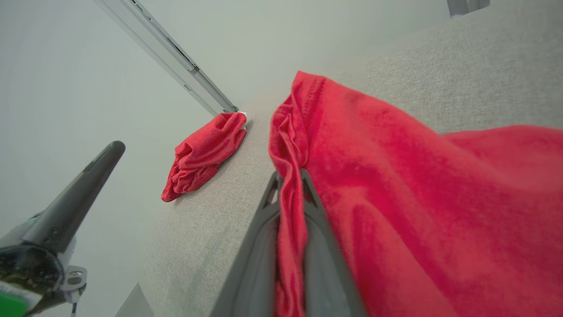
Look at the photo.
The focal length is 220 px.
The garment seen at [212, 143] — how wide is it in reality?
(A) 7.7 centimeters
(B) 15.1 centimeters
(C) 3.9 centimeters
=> (A) 7.7 centimeters
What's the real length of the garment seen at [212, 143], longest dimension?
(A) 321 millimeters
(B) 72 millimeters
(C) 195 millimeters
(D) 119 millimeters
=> (C) 195 millimeters
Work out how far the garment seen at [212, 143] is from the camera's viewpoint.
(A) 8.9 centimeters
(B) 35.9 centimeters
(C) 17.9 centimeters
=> (B) 35.9 centimeters
